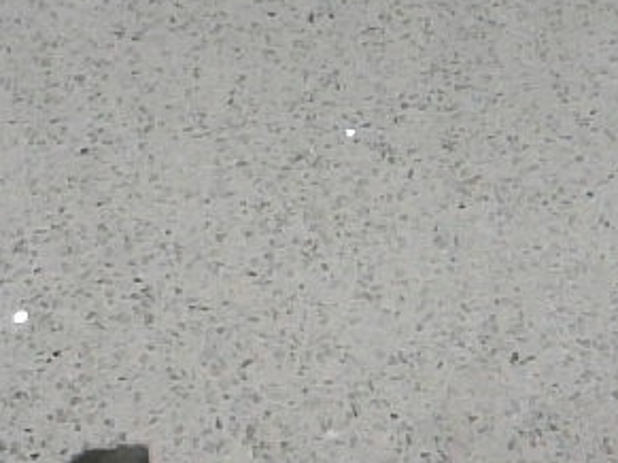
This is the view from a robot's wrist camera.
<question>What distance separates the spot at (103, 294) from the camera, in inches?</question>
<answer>approx. 12.6 in</answer>
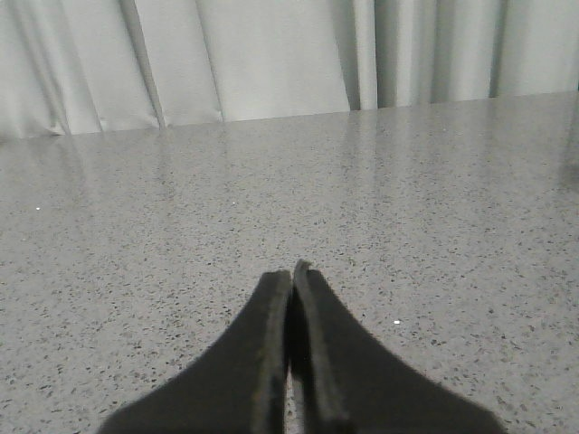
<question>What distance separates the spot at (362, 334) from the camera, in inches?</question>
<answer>approx. 3.3 in</answer>
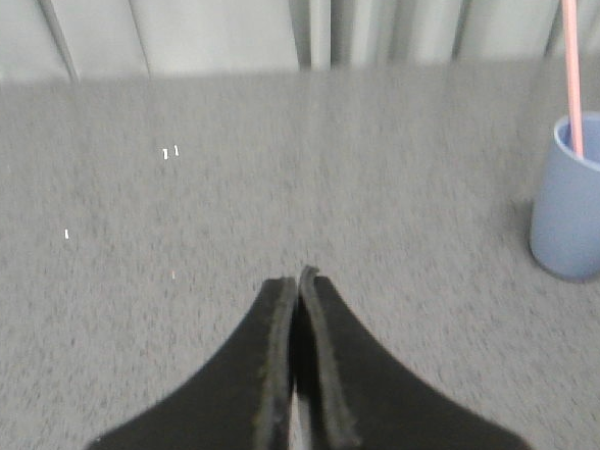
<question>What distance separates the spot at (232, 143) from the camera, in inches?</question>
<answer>approx. 20.7 in</answer>
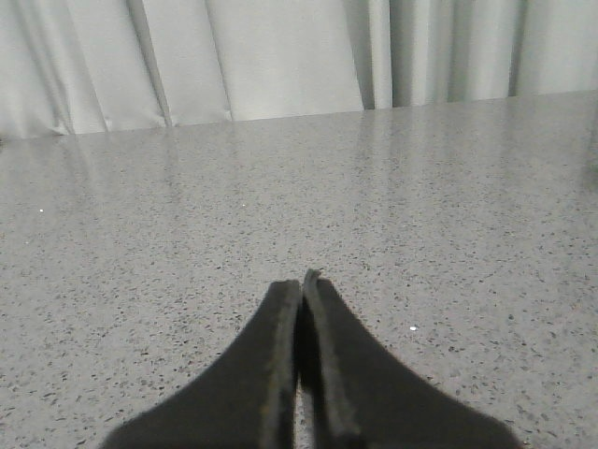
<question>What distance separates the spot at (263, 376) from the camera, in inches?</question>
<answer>approx. 2.9 in</answer>
